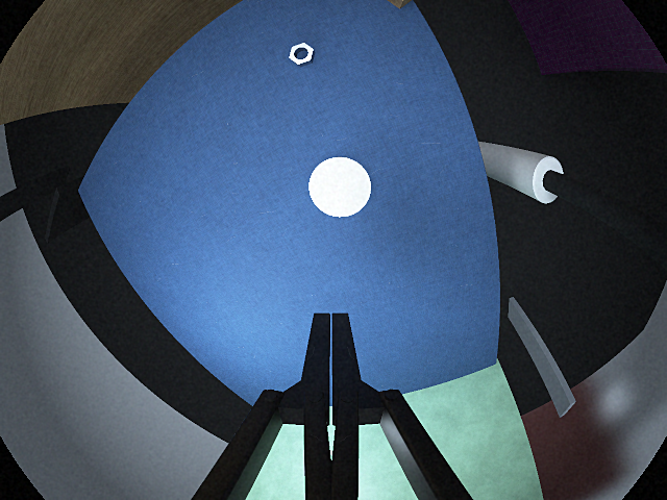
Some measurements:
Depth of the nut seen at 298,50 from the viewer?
The distance from the camera to the nut seen at 298,50 is 258 mm.
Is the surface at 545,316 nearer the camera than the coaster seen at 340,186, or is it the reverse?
In the comparison between the surface at 545,316 and the coaster seen at 340,186, the closer to the camera is the coaster seen at 340,186.
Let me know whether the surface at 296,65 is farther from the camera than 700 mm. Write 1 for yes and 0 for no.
0
